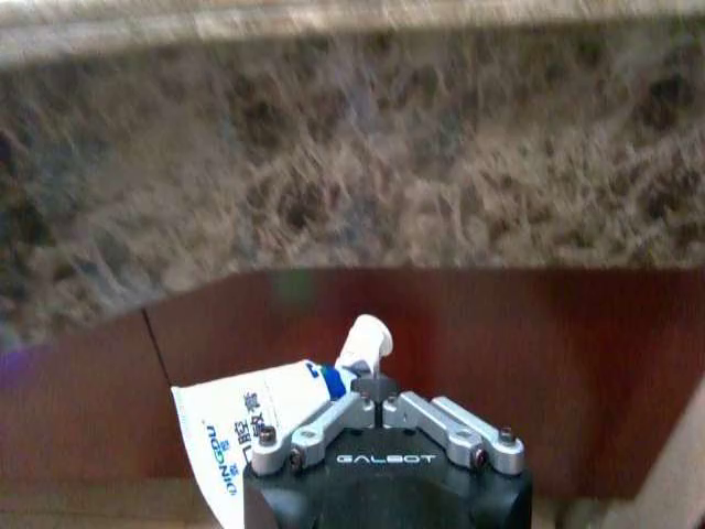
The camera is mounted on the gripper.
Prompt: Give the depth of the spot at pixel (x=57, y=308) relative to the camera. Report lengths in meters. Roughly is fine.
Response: Roughly 0.33 m.

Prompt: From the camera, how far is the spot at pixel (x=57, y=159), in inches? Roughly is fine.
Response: Roughly 11 in.

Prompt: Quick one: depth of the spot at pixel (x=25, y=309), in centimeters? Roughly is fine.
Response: Roughly 32 cm.

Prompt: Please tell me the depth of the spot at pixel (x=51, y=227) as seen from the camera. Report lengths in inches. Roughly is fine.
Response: Roughly 12 in.

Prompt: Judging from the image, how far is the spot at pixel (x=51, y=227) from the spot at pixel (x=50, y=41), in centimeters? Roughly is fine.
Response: Roughly 13 cm.

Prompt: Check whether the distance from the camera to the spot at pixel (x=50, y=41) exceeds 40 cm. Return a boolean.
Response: False

